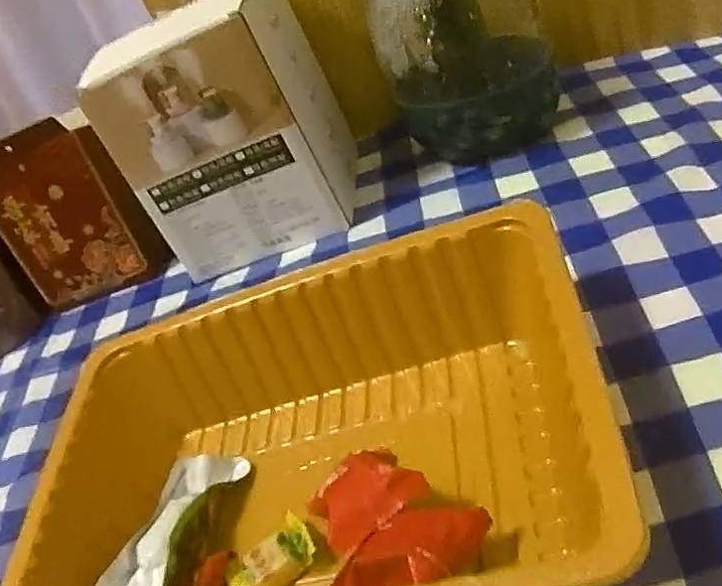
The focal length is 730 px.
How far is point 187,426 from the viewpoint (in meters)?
0.429

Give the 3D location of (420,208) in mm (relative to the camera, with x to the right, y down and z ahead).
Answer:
(41, -61, 526)

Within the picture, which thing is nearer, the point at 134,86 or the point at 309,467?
the point at 309,467

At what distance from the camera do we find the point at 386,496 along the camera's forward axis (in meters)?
0.296

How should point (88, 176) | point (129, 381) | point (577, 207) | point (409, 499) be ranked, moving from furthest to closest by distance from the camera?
1. point (88, 176)
2. point (577, 207)
3. point (129, 381)
4. point (409, 499)

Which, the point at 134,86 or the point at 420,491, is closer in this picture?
the point at 420,491

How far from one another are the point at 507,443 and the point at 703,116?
1.057 ft

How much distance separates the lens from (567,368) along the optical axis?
10.65 inches

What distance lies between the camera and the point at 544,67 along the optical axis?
1.693ft

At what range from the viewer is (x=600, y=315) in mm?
380

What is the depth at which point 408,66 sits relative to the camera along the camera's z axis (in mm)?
510

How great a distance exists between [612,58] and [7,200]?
1.725 ft

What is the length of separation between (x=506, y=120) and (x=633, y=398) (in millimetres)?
263

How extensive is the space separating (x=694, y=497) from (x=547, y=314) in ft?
0.325

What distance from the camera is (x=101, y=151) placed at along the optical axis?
55.6cm

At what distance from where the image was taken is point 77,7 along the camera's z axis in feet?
4.468

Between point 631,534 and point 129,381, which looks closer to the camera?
point 631,534

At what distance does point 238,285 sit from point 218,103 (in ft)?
0.436

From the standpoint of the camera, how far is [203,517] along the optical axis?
0.349 m

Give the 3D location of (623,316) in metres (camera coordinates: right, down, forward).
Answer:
(0.136, 0.009, 0.373)

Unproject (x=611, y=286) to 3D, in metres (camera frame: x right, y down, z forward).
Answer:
(0.136, -0.006, 0.393)

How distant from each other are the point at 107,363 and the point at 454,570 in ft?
0.808

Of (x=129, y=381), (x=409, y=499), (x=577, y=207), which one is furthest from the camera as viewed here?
(x=577, y=207)
